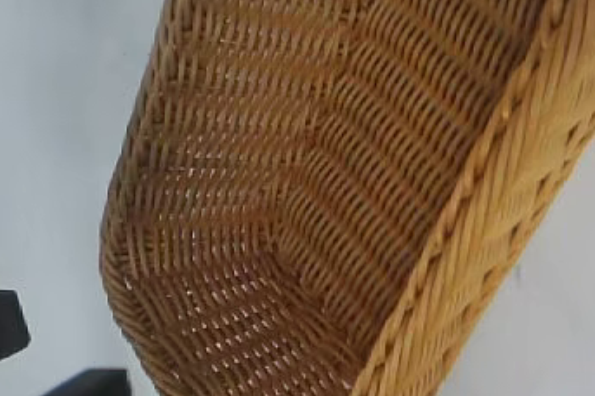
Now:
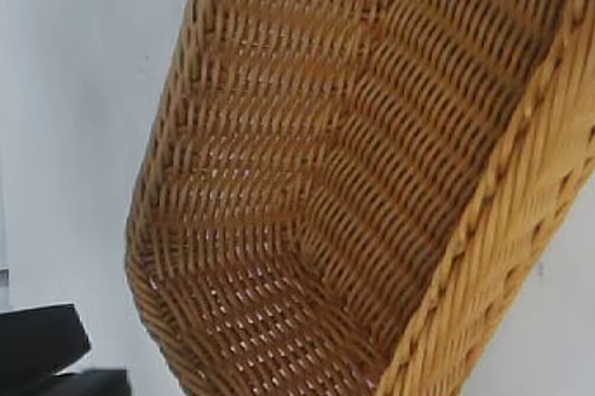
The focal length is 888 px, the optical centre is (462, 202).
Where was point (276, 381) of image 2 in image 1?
[252, 382]
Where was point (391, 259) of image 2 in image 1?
[368, 261]
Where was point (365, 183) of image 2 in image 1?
[343, 184]
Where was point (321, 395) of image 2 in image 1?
out of view
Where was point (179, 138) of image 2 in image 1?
[155, 136]
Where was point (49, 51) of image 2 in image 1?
[25, 47]
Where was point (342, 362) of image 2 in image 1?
[318, 363]
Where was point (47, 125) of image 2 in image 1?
[22, 123]
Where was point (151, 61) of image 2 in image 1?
[129, 59]
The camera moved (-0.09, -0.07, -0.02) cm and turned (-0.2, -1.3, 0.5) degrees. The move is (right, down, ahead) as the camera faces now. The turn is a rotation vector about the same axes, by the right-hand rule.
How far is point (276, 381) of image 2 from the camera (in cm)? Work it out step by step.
Match in image 1: (252, 382)
Lens distortion: small
Without the rotation = (252, 382) rotated by (0.2, 1.3, -0.5) degrees = (275, 380)
Disparity in x = 275 - 276 = -1 px, too small to triangulate
Estimated depth ≈ 38.9 cm
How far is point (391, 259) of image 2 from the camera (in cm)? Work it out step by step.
Match in image 1: (368, 261)
Lens distortion: small
Without the rotation = (368, 261) rotated by (0.2, 1.3, -0.5) degrees = (389, 258)
Disparity in x = 389 - 391 = -2 px, too small to triangulate
Estimated depth ≈ 41.2 cm
